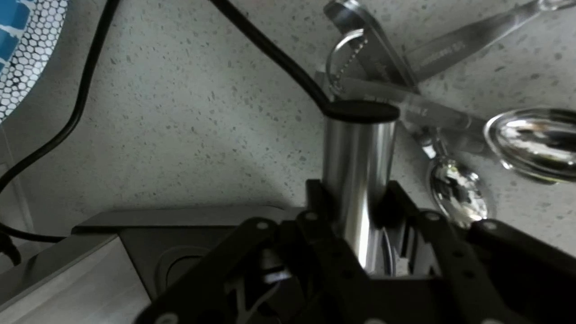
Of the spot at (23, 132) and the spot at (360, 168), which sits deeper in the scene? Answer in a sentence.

The spot at (23, 132) lies farther out.

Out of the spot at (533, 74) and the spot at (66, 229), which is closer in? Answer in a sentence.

The spot at (533, 74) is closer to the camera.

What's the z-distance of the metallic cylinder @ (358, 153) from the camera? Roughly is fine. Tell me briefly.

Looks like 14 cm.

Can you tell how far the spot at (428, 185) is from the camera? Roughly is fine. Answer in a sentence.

Its depth is about 18 cm.

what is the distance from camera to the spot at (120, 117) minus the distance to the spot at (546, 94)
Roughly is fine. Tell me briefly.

Around 14 cm deeper.

